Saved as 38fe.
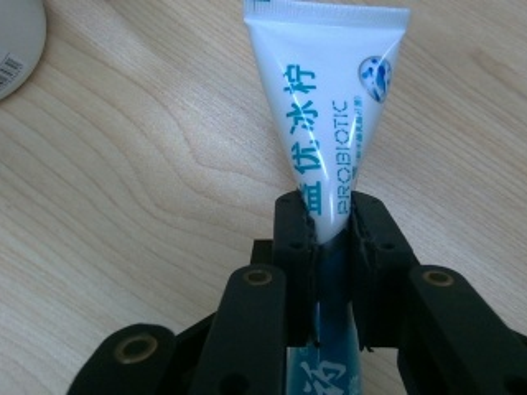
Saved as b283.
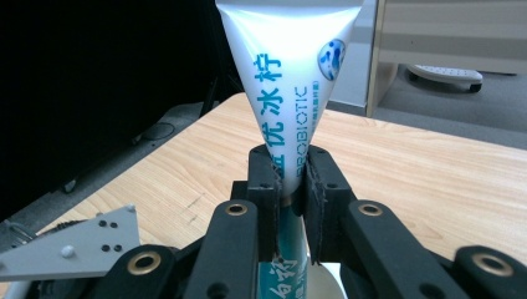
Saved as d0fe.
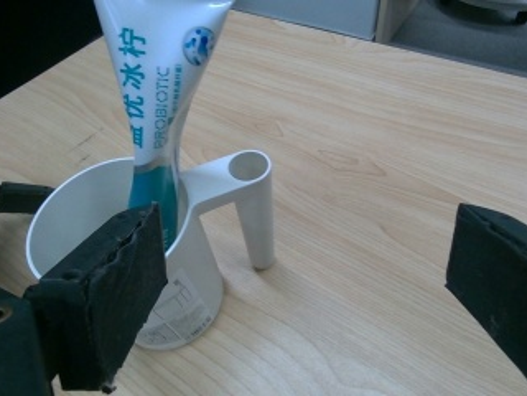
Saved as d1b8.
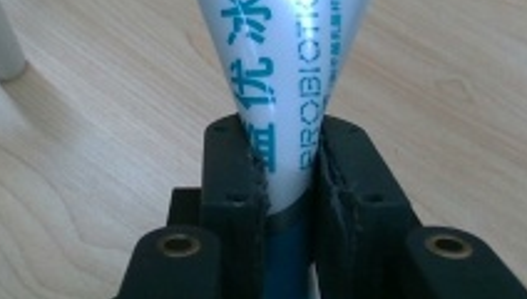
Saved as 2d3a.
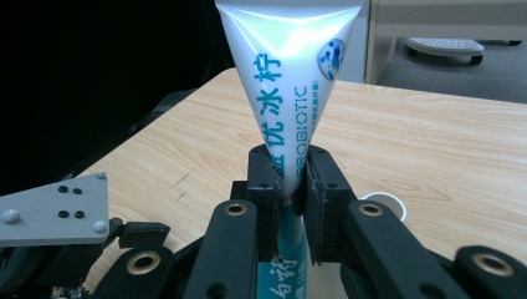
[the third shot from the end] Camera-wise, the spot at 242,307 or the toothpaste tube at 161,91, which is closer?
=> toothpaste tube at 161,91
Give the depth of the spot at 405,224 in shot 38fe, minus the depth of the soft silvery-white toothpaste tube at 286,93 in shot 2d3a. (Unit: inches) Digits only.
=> 2.7
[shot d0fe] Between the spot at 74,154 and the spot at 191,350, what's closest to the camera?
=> spot at 191,350
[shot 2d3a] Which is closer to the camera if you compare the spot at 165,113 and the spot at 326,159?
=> spot at 326,159
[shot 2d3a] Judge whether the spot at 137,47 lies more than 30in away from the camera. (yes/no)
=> Yes.
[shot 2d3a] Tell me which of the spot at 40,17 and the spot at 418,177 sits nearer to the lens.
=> spot at 418,177
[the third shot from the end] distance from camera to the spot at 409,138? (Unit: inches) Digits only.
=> 12.4
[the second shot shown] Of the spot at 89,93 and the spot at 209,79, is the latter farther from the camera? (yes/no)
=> Yes.
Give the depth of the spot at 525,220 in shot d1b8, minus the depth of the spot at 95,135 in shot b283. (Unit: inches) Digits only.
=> -40.2
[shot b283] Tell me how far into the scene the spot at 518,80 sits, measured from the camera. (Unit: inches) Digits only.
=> 62.9
